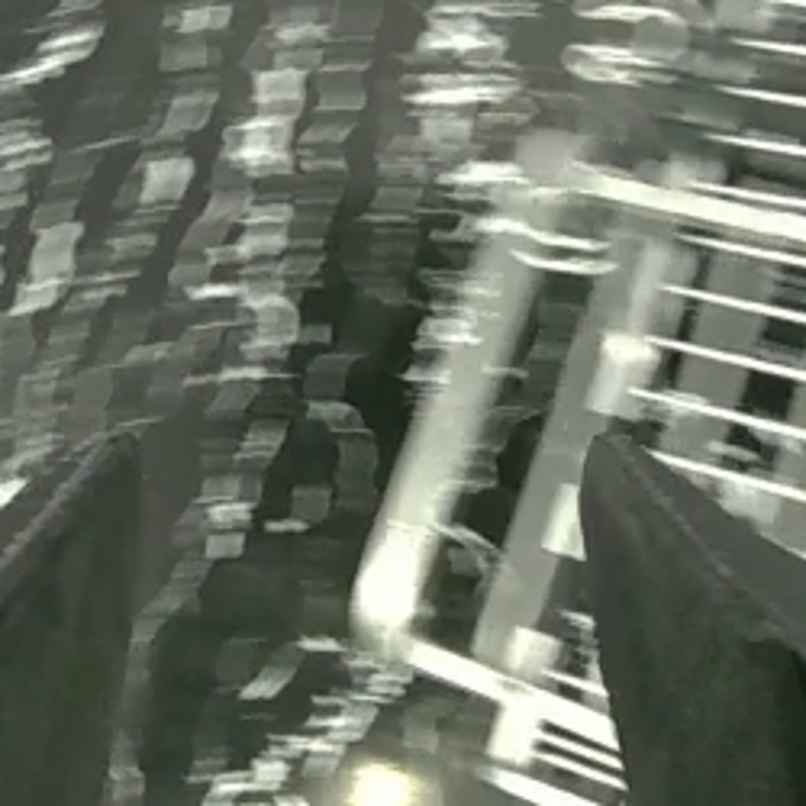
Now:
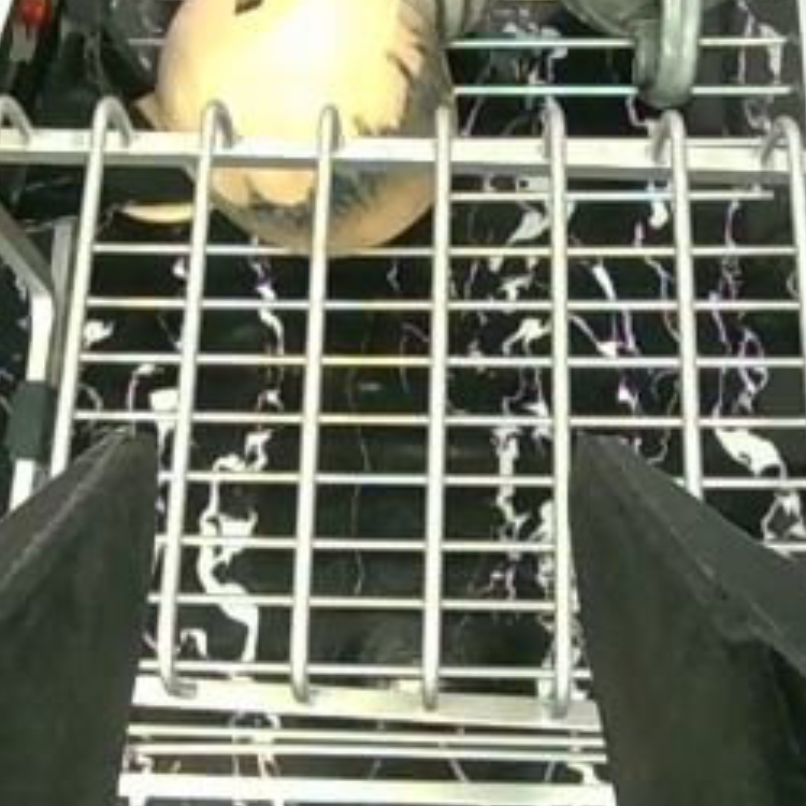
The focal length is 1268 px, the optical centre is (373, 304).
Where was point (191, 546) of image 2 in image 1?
hidden
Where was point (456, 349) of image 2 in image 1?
out of view
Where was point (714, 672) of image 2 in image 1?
on the gripper
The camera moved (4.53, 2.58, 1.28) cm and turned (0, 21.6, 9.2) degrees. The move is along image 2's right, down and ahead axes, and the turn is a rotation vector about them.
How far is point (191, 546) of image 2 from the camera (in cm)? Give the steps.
Match in image 1: hidden, so can't triangulate
Depth by eye: about 52.3 cm
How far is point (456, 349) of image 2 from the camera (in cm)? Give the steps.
Match in image 1: out of view, so can't triangulate
Depth by eye: about 54.2 cm
